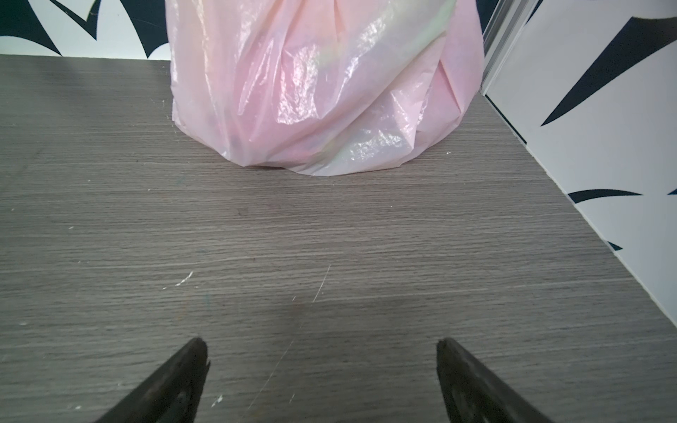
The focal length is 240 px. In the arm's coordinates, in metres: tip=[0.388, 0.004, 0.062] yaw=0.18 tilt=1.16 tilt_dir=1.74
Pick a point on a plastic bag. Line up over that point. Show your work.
Plastic bag: at (322, 95)
Where the gripper would land: (318, 370)
Error right in the image ≈ 0.000 m
Error up in the image ≈ 0.122 m
Image right, in the arm's axes = (cos(yaw), sin(yaw)) = (cos(0.18), sin(0.18)) = (0.984, 0.179)
Image up, in the arm's axes = (-sin(yaw), cos(yaw)) = (-0.179, 0.984)
Move = error right * image right + error up * image up = 0.000 * (0.984, 0.179) + 0.122 * (-0.179, 0.984) = (-0.022, 0.120) m
Target = tip + move = (0.388, 0.004) + (-0.022, 0.120) = (0.366, 0.124) m
Distance to move = sqrt((-0.022)^2 + 0.120^2) = 0.122 m
Lined up before moving (within 0.02 m)? 0.122 >= 0.02, so no
